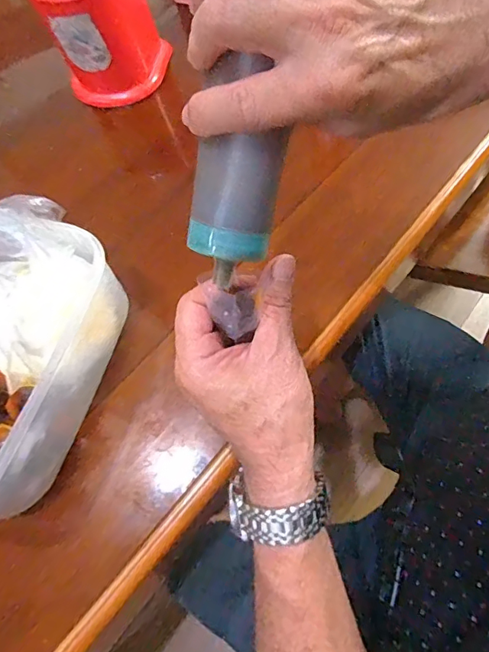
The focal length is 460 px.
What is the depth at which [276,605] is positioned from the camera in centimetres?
28.7

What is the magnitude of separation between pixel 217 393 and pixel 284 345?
4.8 cm

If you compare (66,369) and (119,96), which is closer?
(66,369)

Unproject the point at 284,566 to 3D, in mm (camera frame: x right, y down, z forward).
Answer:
(27, 133, 286)

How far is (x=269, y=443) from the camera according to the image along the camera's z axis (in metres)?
0.279

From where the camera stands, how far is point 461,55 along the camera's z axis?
172 mm

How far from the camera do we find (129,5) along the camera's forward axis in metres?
0.530

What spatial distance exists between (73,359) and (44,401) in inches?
1.46

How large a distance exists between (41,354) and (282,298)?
0.721 ft

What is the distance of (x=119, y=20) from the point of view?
21.15 inches

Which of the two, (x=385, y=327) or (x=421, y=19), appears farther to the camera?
(x=385, y=327)

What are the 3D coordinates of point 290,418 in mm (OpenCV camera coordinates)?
(30, 51, 279)

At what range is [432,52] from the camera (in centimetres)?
17.1

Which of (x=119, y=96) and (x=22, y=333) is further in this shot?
(x=119, y=96)

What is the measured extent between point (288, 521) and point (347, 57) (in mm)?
247

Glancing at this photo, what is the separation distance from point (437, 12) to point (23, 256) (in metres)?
0.360

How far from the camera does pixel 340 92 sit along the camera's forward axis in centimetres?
17.2

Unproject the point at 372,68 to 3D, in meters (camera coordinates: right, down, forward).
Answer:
(0.053, -0.106, 0.168)

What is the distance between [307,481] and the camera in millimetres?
290

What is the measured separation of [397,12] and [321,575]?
30.6 cm

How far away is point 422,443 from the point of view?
42.9cm

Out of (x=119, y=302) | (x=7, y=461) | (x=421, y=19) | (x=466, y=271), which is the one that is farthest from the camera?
(x=466, y=271)

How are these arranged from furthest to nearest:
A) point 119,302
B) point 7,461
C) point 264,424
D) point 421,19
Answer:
point 119,302 → point 7,461 → point 264,424 → point 421,19
